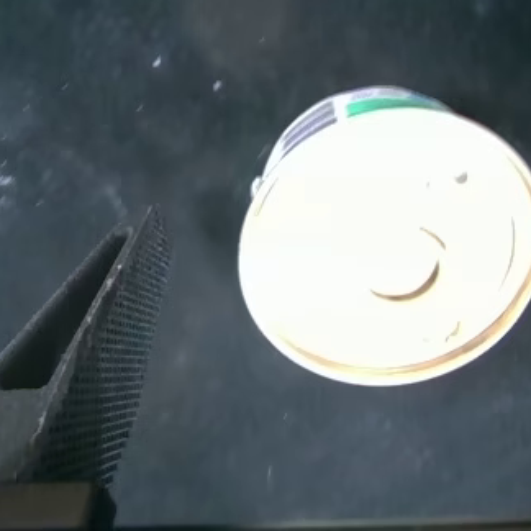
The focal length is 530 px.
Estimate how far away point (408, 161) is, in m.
0.10
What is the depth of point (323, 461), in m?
0.18
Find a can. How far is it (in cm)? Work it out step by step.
Position in the image: (394, 230)
Edges: (316, 372), (461, 117)
Size in pixels = √((461 − 316)² + (372 − 117)²) = 293 px
Physical size ≈ 6.5 cm
Distance from the camera = focal length × physical size ÷ size in pixels = 530 × 6.5 ÷ 293 = 11.8 cm
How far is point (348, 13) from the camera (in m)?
0.12
